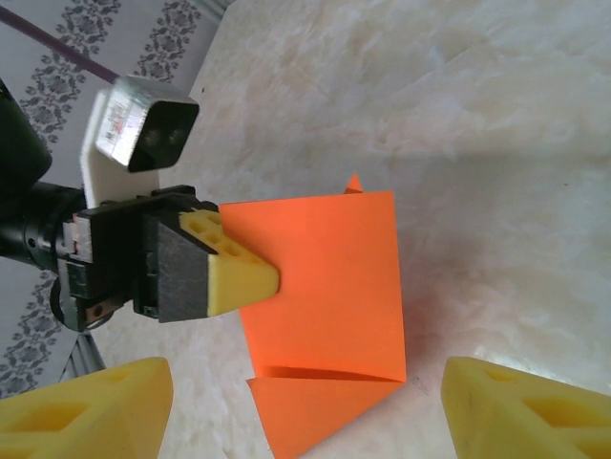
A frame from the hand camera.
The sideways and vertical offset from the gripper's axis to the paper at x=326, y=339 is 10 mm to the right and 59 mm down.
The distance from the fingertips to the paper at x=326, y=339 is 100 mm.
